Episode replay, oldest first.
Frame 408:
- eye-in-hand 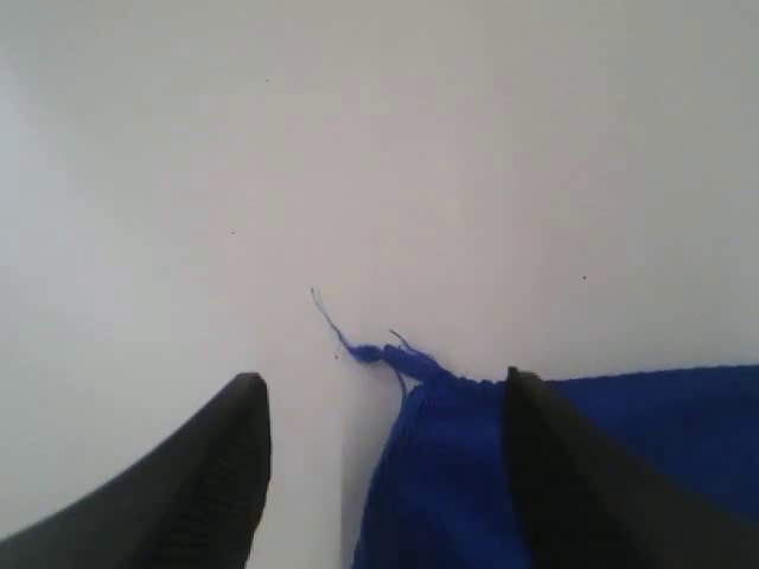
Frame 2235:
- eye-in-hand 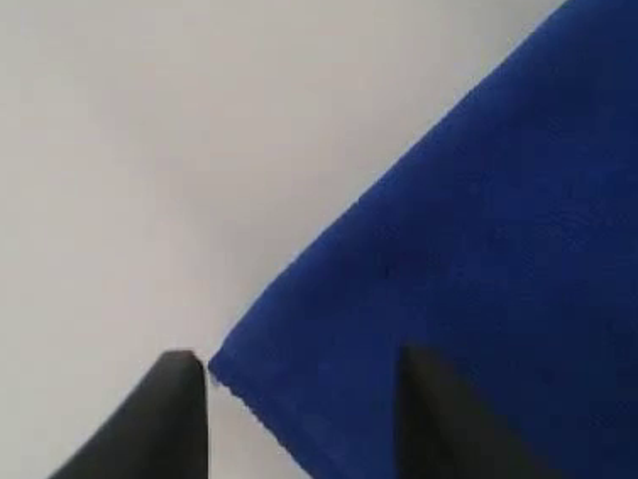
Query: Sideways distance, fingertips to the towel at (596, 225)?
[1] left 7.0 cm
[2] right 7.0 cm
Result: 2
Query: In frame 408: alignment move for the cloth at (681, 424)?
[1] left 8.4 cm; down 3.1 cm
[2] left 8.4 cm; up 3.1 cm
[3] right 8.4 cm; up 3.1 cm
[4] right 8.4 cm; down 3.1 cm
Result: 4
